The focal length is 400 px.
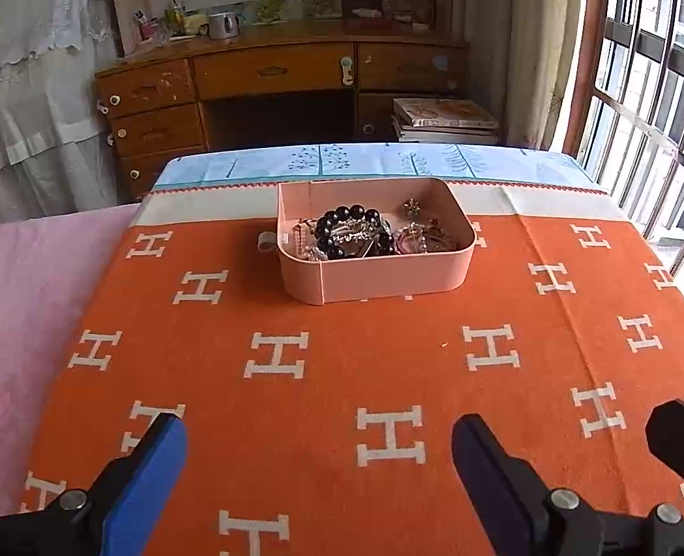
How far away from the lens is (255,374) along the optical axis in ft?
0.982

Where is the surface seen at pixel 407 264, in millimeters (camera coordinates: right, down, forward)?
(55, -12, 332)

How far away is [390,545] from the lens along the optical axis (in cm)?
20.4

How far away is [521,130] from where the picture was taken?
0.812 metres

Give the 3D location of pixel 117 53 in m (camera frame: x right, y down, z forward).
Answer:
(-0.848, -0.892, 1.196)

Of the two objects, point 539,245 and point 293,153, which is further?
point 293,153

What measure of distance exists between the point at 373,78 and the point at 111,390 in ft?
3.696

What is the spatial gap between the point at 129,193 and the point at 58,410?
1.339 metres

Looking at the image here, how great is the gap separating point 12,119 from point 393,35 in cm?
131.1

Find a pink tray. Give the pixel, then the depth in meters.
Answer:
(383, 279), 0.342 meters

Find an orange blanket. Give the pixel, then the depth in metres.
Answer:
(331, 364), 0.305 metres

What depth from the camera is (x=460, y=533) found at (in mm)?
207

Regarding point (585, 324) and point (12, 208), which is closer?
point (585, 324)

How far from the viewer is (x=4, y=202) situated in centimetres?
114.4

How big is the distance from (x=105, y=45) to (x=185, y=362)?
4.790ft

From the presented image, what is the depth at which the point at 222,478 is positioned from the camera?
0.237 meters

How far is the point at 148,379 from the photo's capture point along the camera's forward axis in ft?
0.963

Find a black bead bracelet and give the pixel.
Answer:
(348, 221)

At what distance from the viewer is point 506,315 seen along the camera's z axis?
0.339m

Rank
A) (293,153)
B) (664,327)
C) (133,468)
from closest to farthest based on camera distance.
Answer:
1. (133,468)
2. (664,327)
3. (293,153)
